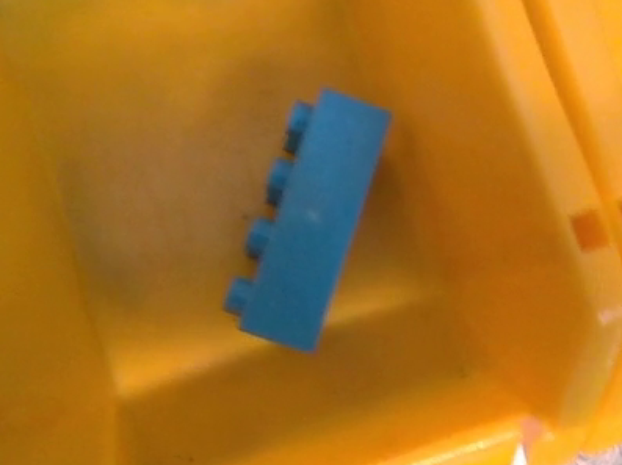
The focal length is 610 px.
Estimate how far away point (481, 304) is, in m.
0.17
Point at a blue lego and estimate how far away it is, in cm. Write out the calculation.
Pixel: (317, 188)
Edge pixels: (266, 337), (346, 96)
Size in the image = √((346 − 266)² + (337 − 96)²) = 254 px
Actual size ≈ 6.3 cm
Distance = focal length × actual size ÷ size in the image = 610 × 6.3 ÷ 254 = 15.1 cm
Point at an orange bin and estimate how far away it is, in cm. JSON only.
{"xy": [66, 86], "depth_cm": 17.4}
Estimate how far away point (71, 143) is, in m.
0.17
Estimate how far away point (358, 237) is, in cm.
18.1
